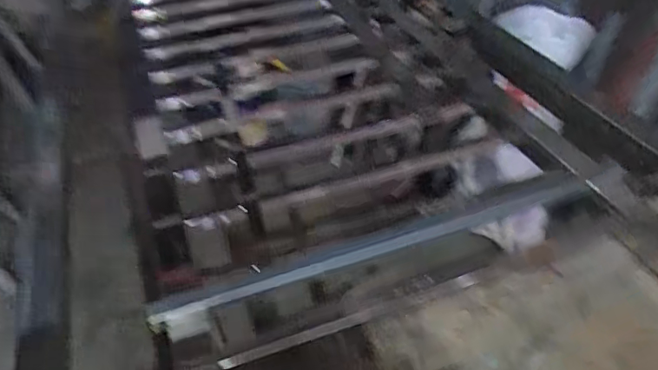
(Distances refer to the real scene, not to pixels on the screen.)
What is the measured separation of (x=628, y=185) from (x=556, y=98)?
1179 millimetres

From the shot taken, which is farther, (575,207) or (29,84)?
(29,84)

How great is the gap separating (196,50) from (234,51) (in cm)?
14.8

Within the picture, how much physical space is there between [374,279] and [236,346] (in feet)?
0.650

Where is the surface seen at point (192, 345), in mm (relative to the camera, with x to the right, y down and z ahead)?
(-173, 202, 646)

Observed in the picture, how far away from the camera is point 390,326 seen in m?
0.672

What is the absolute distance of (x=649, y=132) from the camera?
143.8 centimetres

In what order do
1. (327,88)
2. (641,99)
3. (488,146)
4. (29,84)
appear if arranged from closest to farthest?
(488,146) → (327,88) → (641,99) → (29,84)

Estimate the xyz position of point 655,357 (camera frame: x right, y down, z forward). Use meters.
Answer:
(0.411, 0.217, 0.644)

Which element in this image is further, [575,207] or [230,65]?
[230,65]

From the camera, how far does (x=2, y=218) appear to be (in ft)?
5.973

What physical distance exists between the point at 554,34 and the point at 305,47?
942mm

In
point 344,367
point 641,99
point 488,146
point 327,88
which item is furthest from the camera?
point 641,99

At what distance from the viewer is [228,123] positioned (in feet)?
4.124

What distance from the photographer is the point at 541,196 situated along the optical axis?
777 mm

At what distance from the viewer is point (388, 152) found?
1097 millimetres

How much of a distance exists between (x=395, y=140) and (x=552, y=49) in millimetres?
968

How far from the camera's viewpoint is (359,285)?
68.0cm

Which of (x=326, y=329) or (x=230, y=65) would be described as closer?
(x=326, y=329)

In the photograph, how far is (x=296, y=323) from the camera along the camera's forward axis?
0.656m

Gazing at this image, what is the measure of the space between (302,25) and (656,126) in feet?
3.375

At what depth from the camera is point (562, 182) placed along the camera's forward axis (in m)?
0.787

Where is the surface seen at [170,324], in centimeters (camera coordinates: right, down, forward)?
(-19.6, 17.2, 63.3)
